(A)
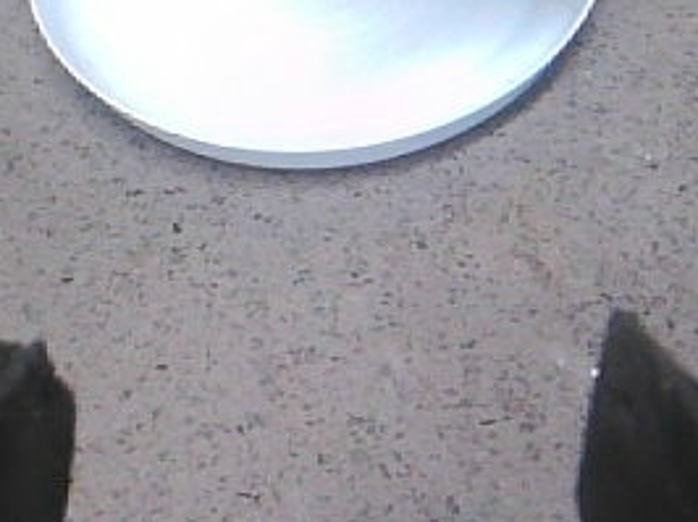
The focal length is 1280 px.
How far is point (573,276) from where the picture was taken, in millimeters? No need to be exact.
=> 341 mm
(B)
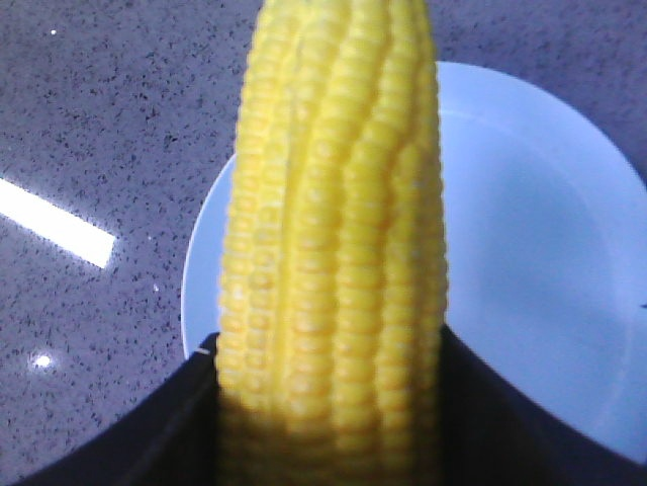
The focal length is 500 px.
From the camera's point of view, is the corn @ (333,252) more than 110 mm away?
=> no
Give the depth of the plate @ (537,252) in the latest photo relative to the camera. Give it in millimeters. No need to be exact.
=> 192 mm
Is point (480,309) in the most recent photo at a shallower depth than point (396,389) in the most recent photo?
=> no
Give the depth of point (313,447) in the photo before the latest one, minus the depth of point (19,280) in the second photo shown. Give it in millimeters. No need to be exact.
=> 45 mm
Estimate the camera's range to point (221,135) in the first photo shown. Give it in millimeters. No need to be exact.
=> 364 mm
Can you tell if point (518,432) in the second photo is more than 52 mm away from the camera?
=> yes
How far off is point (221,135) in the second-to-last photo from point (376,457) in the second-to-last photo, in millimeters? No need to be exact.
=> 105 mm
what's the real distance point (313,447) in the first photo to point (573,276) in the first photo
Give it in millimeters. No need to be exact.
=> 82 mm
